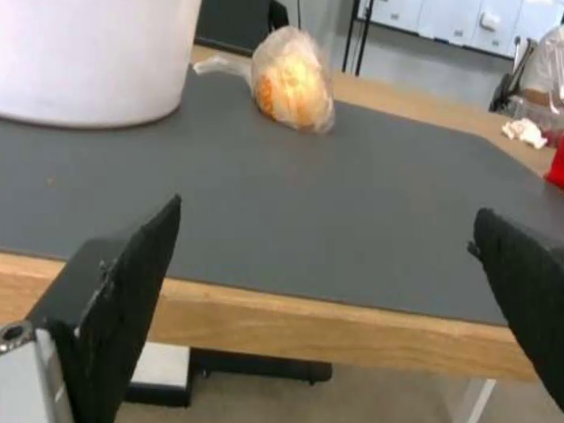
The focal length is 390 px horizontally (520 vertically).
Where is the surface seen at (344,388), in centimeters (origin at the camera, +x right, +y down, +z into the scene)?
(21.2, 44.8, 127.9)

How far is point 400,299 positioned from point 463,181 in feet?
0.756

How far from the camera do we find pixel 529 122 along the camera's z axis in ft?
2.242

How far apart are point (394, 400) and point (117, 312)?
4.422ft

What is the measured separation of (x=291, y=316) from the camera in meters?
0.168

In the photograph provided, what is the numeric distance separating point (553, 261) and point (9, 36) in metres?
0.269

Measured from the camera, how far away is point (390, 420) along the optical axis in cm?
121.5

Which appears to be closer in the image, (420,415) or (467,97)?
(420,415)

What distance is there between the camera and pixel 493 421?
127.6cm

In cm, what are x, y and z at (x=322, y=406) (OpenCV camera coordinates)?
(12.9, 46.6, 120.6)

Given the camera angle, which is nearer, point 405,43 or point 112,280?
point 112,280

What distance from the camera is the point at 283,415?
3.779 ft

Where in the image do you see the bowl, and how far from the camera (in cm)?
[51,36], 22.3 cm

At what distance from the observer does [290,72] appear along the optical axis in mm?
362

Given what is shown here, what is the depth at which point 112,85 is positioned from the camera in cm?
24.8

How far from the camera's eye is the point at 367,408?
1236 mm

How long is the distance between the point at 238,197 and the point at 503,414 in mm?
1456

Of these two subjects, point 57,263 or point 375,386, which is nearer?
point 57,263
